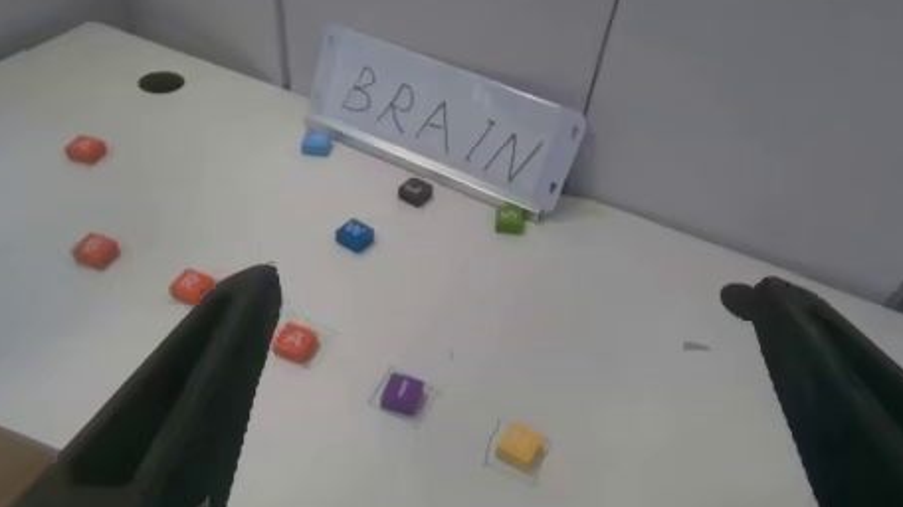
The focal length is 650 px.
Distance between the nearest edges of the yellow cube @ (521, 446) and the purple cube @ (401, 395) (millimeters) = 75 mm
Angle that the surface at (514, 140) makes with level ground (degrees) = 61 deg
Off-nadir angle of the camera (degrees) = 48 deg
